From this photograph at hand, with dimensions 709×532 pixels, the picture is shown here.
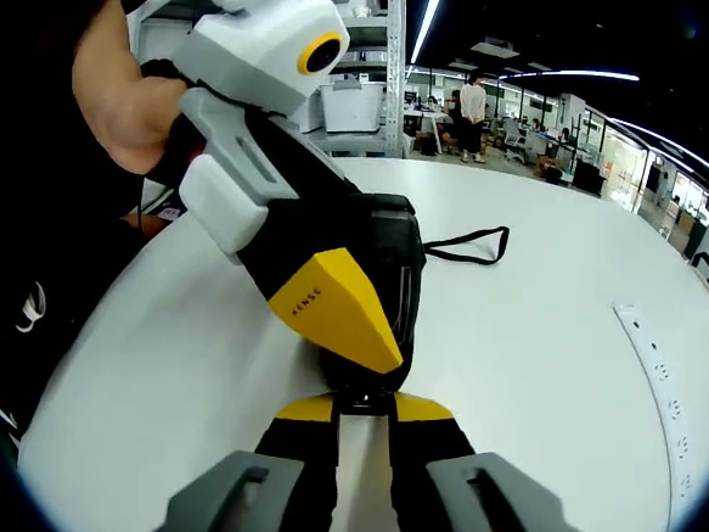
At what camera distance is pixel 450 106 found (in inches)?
131.51

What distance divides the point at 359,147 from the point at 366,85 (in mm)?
318

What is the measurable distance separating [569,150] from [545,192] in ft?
15.021

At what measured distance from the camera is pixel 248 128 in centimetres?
9.0

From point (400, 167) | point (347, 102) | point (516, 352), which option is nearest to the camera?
point (516, 352)

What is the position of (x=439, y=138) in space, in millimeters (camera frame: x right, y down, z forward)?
(1369, -2109, 3688)

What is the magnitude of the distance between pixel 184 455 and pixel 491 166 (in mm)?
4211

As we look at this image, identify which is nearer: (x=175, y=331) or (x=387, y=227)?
(x=387, y=227)

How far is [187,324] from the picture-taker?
0.543ft

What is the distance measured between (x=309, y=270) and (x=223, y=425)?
4.29 inches

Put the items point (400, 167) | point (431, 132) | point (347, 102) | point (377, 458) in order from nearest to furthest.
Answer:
point (377, 458) → point (400, 167) → point (347, 102) → point (431, 132)

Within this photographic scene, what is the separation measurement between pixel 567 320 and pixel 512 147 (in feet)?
17.295

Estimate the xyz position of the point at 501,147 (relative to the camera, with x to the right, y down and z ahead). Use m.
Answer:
(2.945, -2.429, 4.206)

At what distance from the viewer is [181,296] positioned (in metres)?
0.191

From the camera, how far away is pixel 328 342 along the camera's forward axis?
3.14 inches

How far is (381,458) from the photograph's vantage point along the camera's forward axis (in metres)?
0.097

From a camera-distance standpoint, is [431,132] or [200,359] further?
[431,132]

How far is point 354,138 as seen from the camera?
3.377ft

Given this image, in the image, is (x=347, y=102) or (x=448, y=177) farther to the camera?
(x=347, y=102)

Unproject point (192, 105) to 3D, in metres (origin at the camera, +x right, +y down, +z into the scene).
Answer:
(-0.059, -0.058, 0.066)

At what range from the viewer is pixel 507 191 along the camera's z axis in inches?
15.49

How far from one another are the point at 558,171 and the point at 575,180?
0.474m

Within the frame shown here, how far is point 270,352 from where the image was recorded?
14.9 centimetres
